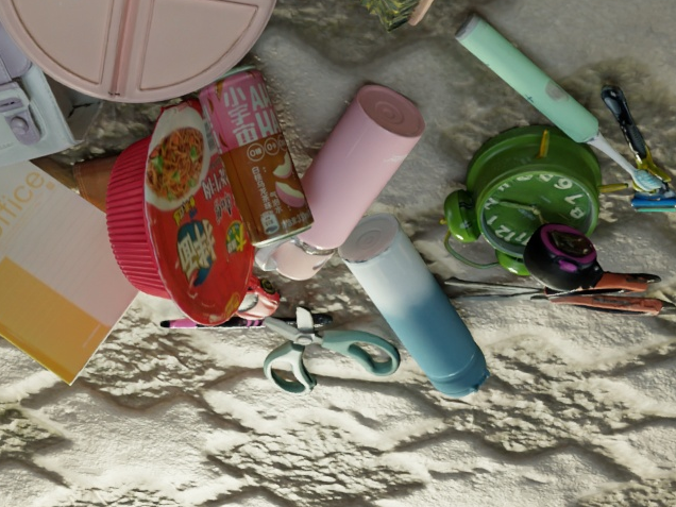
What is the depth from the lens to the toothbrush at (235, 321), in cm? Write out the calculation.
Edges: (159, 324), (333, 319)
Actual span across the view: about 18.3 cm
Apparent span = sqrt((333 - 159)^2 + (324 - 319)^2) = 174 px
Focal length: about 980 px
Distance from the camera = focal length * actual span / apparent span = 980 * 18.3 / 174 = 103.1 cm
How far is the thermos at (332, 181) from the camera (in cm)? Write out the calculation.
Edges: (401, 94), (284, 276)
Actual span across the view: about 19.2 cm
Apparent span = sqrt((401 - 284)^2 + (276 - 94)^2) = 216 px
Distance from the camera = focal length * actual span / apparent span = 980 * 19.2 / 216 = 87.1 cm
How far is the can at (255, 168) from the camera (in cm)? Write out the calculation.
Edges: (227, 73), (289, 239)
Actual span across the view: about 14.9 cm
Apparent span = sqrt((289 - 227)^2 + (239 - 73)^2) = 177 px
Distance from the camera = focal length * actual span / apparent span = 980 * 14.9 / 177 = 82.5 cm
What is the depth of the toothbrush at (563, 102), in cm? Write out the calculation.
Edges: (464, 24), (656, 190)
Actual span across the view: about 20.9 cm
Apparent span = sqrt((656 - 464)^2 + (190 - 24)^2) = 254 px
Distance from the camera = focal length * actual span / apparent span = 980 * 20.9 / 254 = 80.6 cm
